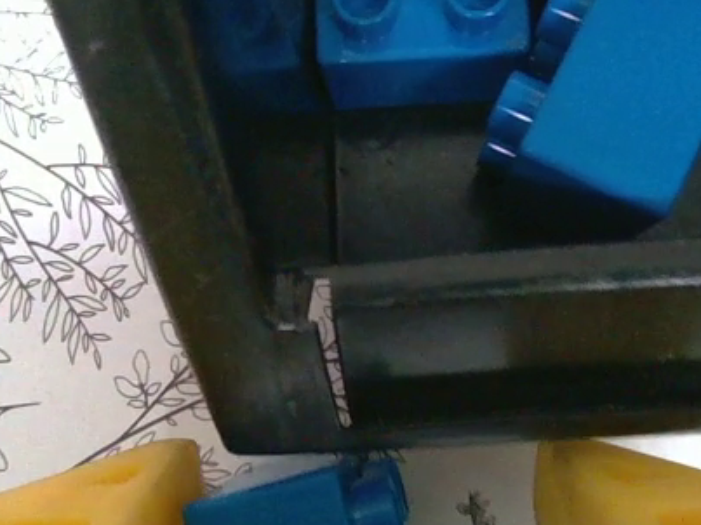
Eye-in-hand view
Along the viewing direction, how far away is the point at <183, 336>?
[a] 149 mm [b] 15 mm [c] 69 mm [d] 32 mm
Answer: [c]
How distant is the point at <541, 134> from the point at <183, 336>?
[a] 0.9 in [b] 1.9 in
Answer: [b]
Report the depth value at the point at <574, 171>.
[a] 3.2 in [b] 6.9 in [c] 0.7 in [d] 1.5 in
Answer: [a]
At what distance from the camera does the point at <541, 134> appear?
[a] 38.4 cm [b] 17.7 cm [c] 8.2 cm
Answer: [c]
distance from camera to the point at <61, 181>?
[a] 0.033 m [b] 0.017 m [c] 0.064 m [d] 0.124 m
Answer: [d]
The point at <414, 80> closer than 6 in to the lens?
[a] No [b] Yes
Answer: [b]
